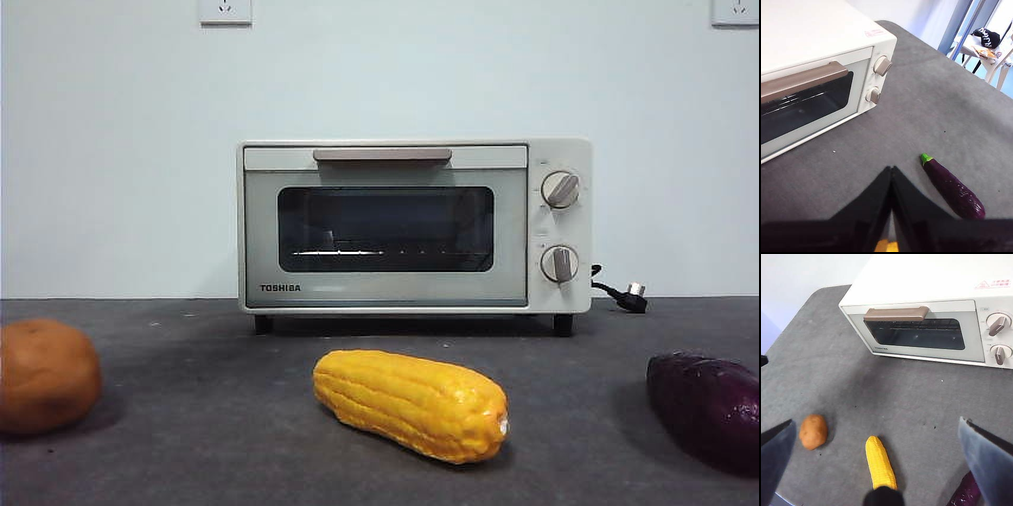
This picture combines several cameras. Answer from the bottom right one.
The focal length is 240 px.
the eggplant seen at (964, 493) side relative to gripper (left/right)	right
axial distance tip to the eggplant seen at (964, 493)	167 mm
